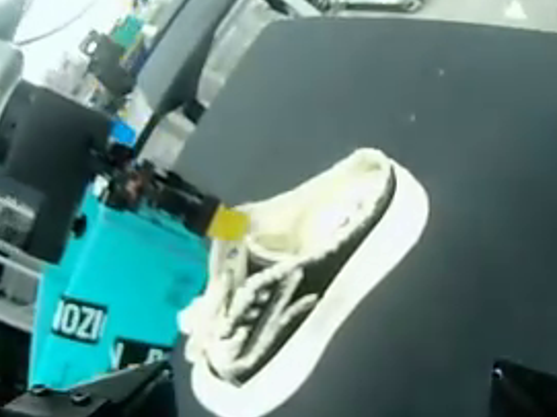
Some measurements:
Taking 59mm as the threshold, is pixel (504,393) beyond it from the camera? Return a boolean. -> true
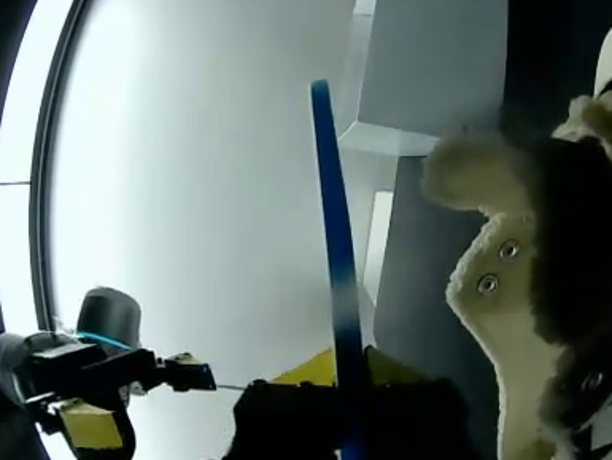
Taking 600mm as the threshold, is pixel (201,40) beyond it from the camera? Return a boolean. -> true
